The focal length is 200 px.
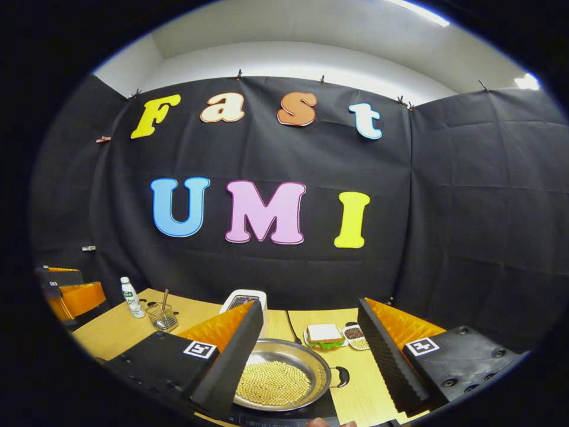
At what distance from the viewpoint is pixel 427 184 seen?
2.742 ft

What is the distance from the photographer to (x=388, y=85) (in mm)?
1051

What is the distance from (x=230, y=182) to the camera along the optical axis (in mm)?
889

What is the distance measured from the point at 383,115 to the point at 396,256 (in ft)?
3.33

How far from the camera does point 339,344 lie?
435 mm

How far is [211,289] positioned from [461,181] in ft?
4.65

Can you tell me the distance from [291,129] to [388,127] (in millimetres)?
622

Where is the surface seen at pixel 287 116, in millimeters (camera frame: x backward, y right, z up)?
(-928, 0, 603)

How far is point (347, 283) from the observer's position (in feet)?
2.93

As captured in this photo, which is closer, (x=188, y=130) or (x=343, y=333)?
(x=343, y=333)

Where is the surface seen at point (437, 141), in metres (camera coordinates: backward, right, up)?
(-0.776, 0.874, 0.493)

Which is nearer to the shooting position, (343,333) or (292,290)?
(343,333)

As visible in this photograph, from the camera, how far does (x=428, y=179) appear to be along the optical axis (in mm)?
832

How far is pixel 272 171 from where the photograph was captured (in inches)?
35.46

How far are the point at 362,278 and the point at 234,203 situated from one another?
2.564ft

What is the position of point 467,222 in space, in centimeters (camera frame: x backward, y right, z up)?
(-58.5, 84.4, -3.9)

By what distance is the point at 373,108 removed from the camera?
0.97 m

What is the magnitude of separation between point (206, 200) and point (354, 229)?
2.448 ft

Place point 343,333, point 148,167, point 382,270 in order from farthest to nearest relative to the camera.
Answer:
point 382,270 > point 148,167 > point 343,333

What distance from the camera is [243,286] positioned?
2.875 feet

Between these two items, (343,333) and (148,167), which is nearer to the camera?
(343,333)

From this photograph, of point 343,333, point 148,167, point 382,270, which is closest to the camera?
point 343,333

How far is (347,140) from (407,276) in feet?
3.03
